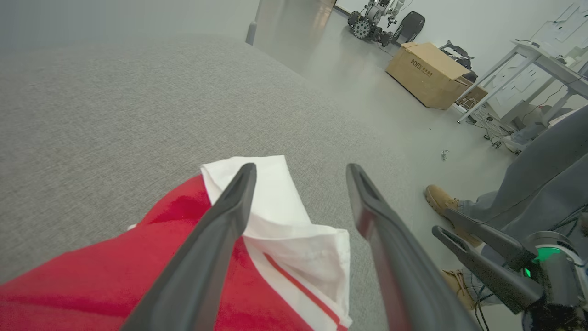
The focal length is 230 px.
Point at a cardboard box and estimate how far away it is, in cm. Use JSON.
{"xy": [427, 73], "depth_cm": 193.5}
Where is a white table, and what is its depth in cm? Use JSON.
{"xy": [542, 59], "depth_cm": 182.6}
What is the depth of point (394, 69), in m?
2.187
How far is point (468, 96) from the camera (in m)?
2.614
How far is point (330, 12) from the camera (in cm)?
333.6
